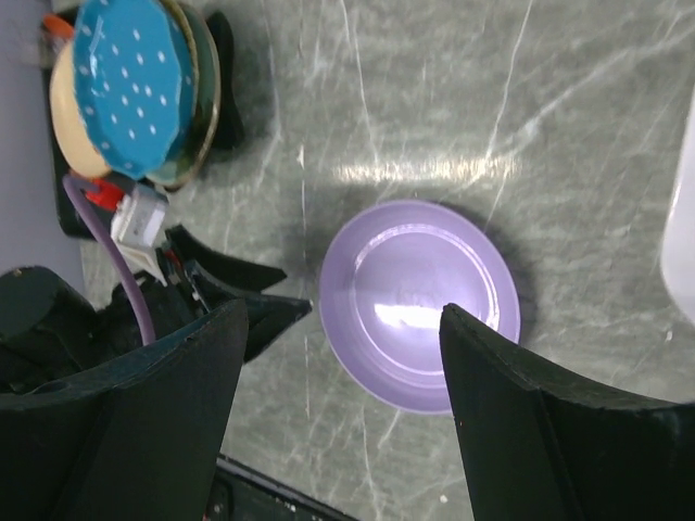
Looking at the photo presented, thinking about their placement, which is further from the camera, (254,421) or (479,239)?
(254,421)

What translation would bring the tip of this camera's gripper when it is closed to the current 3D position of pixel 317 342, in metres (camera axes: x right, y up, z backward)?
(-0.038, -0.078, -0.340)

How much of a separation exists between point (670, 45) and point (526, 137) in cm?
10.5

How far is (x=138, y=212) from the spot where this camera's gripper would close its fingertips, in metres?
0.237

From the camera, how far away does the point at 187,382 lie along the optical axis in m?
0.097

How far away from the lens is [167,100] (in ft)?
1.419

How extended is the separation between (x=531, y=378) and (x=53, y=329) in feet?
1.042

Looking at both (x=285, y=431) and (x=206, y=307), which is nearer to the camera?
(x=206, y=307)

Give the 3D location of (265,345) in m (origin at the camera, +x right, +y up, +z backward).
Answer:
(-0.080, -0.077, -0.377)

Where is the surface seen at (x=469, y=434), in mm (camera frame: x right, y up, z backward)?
(29, -44, -106)

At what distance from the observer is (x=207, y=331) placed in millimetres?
111

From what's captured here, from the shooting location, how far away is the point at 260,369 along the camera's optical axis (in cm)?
54.8

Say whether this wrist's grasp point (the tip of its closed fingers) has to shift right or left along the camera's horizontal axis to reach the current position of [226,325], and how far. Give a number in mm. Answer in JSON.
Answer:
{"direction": "left", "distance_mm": 33}

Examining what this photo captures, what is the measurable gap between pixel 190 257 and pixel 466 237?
0.258 m

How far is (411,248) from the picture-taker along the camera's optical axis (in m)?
0.403

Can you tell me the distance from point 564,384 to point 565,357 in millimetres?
312

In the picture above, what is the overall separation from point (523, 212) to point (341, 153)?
0.615ft

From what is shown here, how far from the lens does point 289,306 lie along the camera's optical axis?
382 mm

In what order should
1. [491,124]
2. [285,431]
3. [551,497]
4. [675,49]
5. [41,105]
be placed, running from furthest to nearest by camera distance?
[41,105]
[285,431]
[491,124]
[675,49]
[551,497]

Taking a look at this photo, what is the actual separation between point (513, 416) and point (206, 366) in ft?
0.242

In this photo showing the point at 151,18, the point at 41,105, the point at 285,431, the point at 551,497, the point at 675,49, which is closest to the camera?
the point at 551,497

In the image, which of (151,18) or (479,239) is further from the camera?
(151,18)

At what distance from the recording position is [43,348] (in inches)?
11.50

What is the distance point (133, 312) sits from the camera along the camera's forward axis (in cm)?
34.0

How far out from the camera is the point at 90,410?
2.48 inches

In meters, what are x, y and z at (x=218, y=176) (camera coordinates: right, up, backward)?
(-0.171, 0.103, -0.534)

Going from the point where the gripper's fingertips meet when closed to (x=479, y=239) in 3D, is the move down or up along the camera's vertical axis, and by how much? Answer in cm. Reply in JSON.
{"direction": "up", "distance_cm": 3.4}
